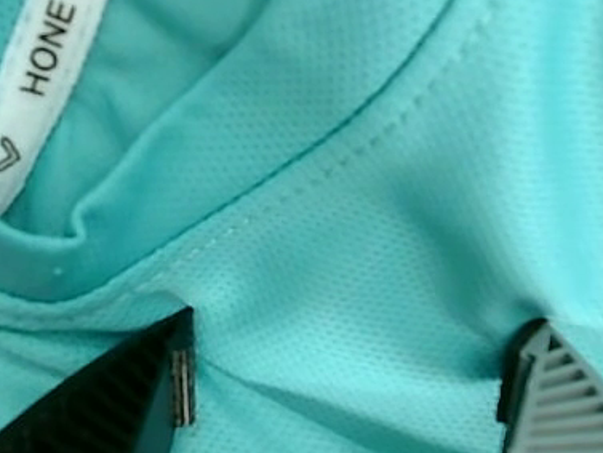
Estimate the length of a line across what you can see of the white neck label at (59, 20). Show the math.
Real size ≈ 1.0 cm
Edge pixels: (22, 8), (95, 33)
Size in pixels = sqrt((95 - 22)^2 + (33 - 8)^2) = 77 px
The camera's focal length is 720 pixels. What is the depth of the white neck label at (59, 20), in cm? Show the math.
Distance from the camera = focal length * real size / size in pixels = 720 * 1.0 / 77 = 9.4 cm
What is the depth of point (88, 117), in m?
0.109
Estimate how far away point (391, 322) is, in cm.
11.9
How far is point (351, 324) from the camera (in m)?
0.119
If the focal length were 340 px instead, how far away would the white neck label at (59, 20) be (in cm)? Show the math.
Distance from the camera = focal length * real size / size in pixels = 340 * 1.0 / 77 = 4.4 cm
